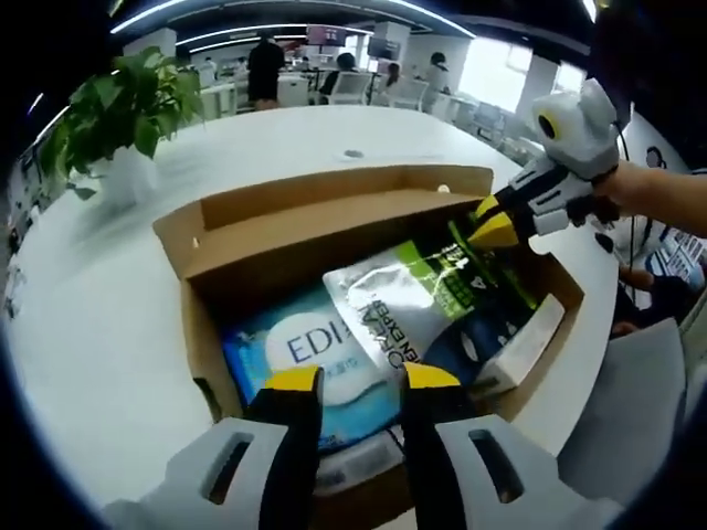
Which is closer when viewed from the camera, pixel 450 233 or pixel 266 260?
pixel 266 260

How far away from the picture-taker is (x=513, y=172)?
609 mm

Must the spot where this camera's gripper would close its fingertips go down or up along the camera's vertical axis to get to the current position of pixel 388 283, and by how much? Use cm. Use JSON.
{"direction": "up", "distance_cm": 3.6}

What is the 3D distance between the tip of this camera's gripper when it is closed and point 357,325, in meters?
0.032

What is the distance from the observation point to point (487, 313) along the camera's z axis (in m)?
0.162

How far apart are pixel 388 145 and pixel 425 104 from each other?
336.2cm

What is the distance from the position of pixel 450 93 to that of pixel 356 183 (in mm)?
4868

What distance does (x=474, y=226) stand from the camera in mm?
204

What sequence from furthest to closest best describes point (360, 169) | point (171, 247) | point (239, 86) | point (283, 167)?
point (239, 86)
point (283, 167)
point (360, 169)
point (171, 247)

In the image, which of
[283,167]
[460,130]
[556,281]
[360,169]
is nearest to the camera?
[556,281]

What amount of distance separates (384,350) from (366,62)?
4.132 meters

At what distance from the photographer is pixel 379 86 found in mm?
2524

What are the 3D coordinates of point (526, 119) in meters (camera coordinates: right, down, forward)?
(3.243, -2.836, 3.095)

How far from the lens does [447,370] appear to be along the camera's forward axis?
139mm

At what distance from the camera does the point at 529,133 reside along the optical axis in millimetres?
3017

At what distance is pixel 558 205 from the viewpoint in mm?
133

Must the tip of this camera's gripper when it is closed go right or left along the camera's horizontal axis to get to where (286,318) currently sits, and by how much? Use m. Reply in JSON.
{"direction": "left", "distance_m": 0.051}

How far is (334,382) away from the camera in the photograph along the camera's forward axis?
5.35 inches

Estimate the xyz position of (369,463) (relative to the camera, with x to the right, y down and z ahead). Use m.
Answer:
(0.004, 0.124, 0.105)

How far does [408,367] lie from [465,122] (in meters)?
5.164

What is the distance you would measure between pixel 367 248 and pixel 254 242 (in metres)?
0.084

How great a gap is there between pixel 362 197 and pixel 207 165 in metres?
0.357

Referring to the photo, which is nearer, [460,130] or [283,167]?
[283,167]

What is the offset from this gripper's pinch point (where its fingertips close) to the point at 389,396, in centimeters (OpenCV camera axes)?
(2.0, 3.8, 1.1)

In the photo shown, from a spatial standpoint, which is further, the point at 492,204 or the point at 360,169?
the point at 360,169

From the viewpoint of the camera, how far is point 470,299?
0.545 feet

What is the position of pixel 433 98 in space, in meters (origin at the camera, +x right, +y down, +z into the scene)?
(1.126, -2.601, 2.901)
